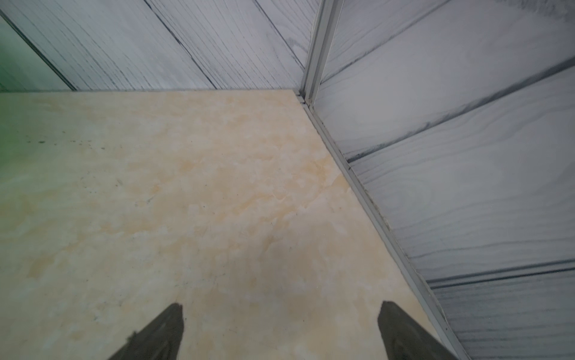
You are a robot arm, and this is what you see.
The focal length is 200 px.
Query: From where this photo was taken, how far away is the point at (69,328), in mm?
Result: Approximately 154 millimeters.
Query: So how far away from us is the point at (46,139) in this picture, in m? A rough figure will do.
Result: Approximately 0.25 meters.
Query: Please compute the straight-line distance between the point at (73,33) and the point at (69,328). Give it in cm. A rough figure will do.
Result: Approximately 37 centimeters.
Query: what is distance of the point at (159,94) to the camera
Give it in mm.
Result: Approximately 338 millimeters.
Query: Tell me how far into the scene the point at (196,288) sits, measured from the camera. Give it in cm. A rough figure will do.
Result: Approximately 19 centimeters.
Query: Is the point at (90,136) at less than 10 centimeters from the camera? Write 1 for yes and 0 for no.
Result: 0
